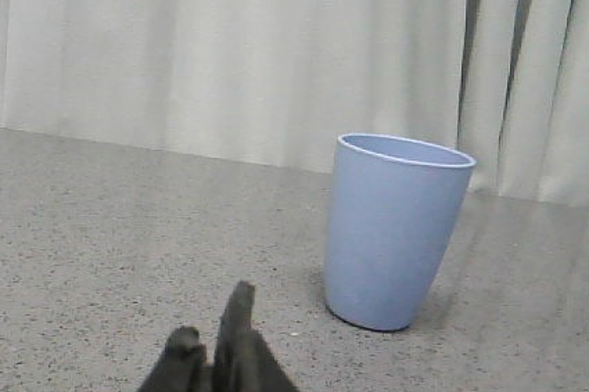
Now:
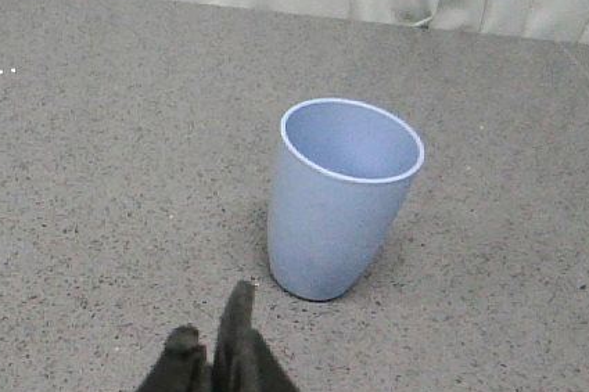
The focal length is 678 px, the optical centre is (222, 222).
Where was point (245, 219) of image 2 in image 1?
[297, 276]
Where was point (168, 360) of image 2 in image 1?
on the gripper
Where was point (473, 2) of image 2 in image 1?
[487, 167]
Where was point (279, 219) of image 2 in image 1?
[338, 231]
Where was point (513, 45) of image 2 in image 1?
[530, 205]
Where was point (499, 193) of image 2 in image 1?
[545, 283]
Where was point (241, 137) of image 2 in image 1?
[286, 231]
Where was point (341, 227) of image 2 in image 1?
[403, 223]
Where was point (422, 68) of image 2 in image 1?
hidden
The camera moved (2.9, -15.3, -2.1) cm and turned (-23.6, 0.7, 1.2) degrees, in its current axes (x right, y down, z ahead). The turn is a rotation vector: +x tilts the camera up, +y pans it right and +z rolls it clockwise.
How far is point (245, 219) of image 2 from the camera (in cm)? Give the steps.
In image 1: (297, 276)
Lens distortion: small
Without the rotation = (297, 276) rotated by (23.6, -0.7, -1.2) degrees = (291, -14)
Parallax in y = -14 - 219 = -233 px
Pixels from centre = -14 - 222 = -236 px
Depth = (focal length × move down - pixels from centre × move ahead) / parallax = (678 × (-15.3) - (-236) × (-2.1)) / (-233) = (-10373.4 - 495.6) / (-233) = -10869 / (-233) = 46.6 cm
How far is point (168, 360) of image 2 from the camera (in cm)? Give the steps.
In image 1: it moves with the camera, so can't triangulate
Depth ≈ 10.9 cm
